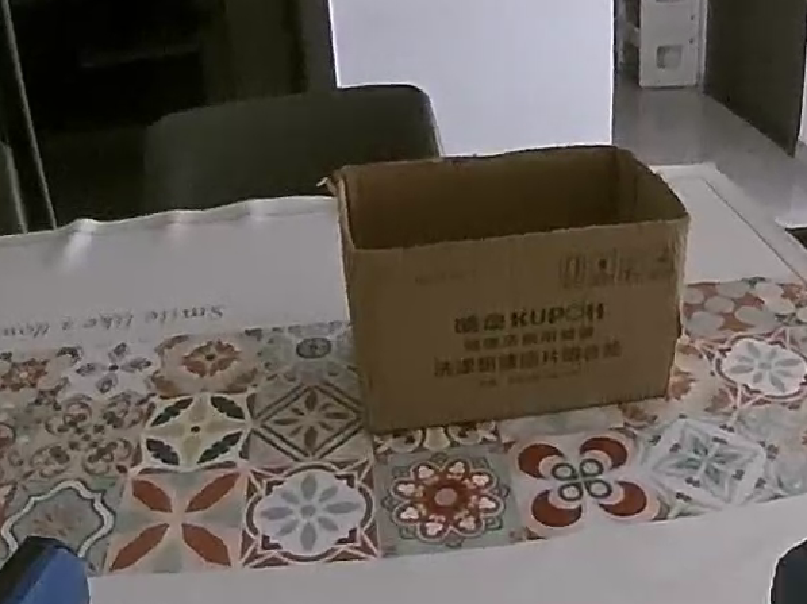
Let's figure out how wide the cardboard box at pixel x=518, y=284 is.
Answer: Just about 224 mm.
